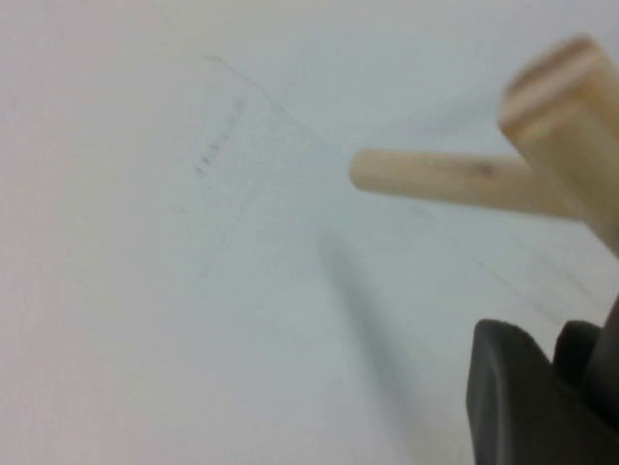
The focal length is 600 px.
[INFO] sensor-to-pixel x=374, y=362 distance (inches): 9.4
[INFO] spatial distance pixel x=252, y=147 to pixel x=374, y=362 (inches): 3.9
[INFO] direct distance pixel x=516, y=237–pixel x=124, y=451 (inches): 7.0
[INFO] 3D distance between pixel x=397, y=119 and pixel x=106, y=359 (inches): 5.4
